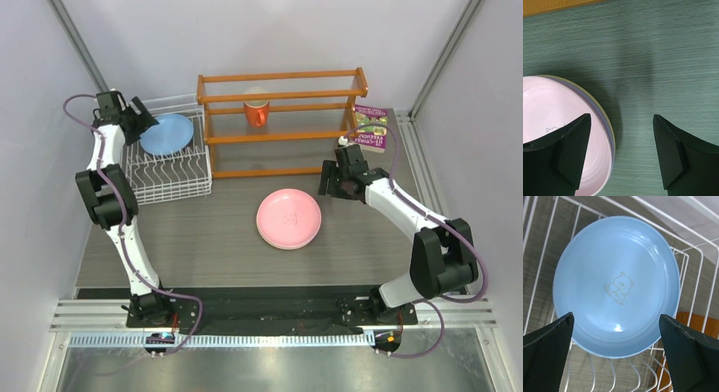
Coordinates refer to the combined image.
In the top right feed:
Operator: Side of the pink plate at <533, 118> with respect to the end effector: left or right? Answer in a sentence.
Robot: Relative to the end effector, the pink plate at <533, 118> falls on the left.
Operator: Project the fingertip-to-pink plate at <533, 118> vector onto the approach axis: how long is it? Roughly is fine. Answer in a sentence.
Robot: The fingertips would draw even with the pink plate at <533, 118> after a forward move of 5 cm.
